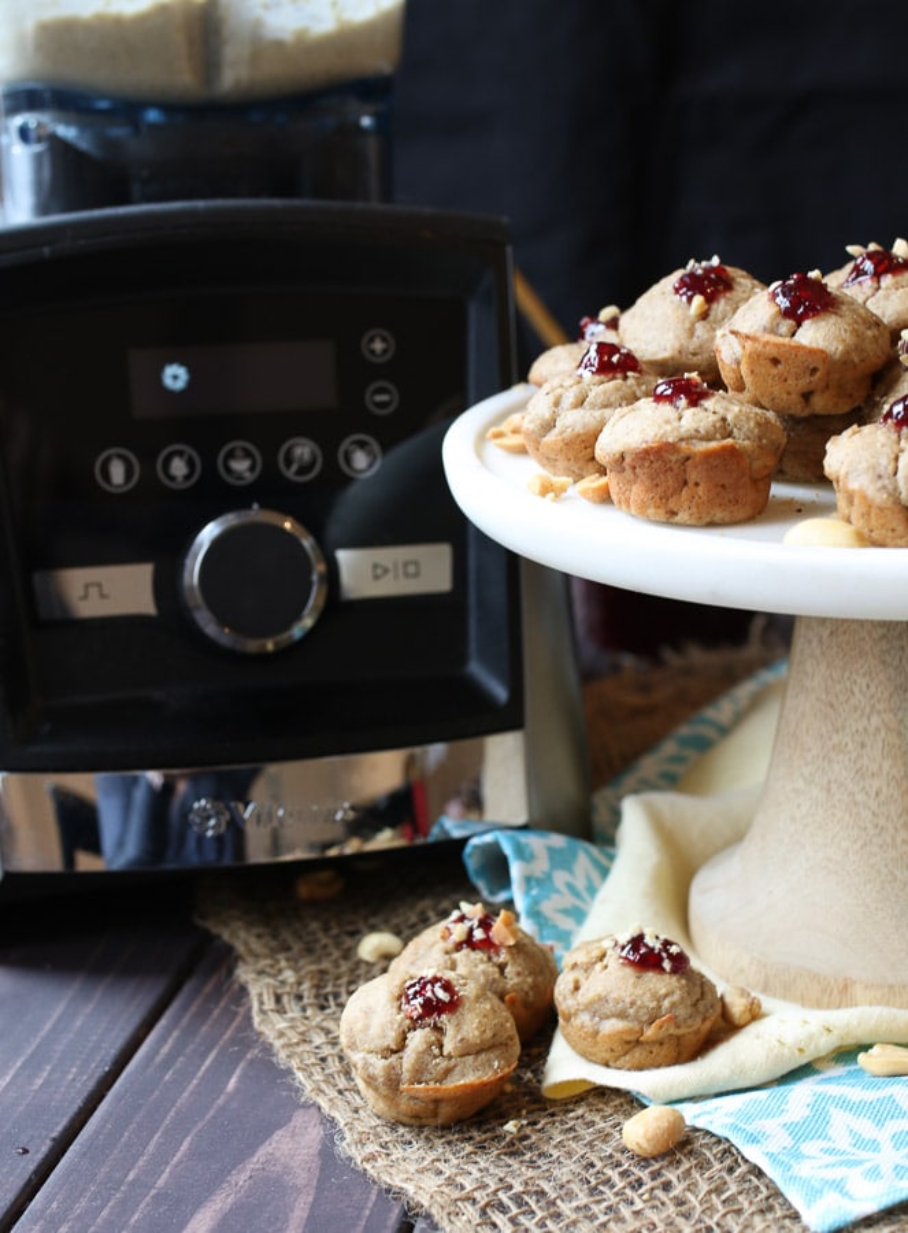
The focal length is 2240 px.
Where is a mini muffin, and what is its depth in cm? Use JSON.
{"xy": [690, 455], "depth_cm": 59.2}
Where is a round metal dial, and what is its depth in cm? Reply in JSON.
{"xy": [255, 580], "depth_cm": 71.1}
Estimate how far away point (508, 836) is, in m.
0.727
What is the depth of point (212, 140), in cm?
74.1
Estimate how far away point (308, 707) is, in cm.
71.8
